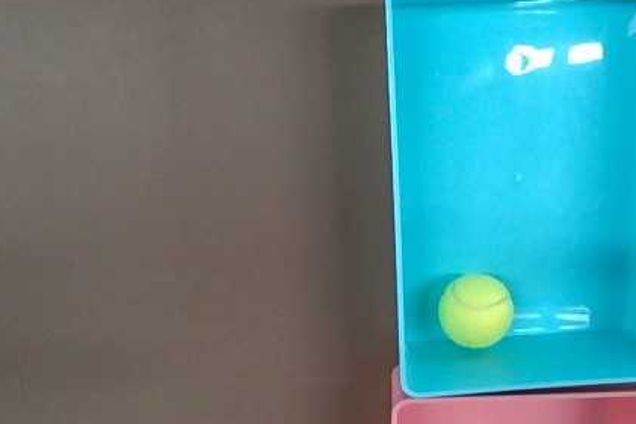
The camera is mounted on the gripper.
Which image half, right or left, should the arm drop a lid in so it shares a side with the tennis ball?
right
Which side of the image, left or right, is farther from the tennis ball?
left
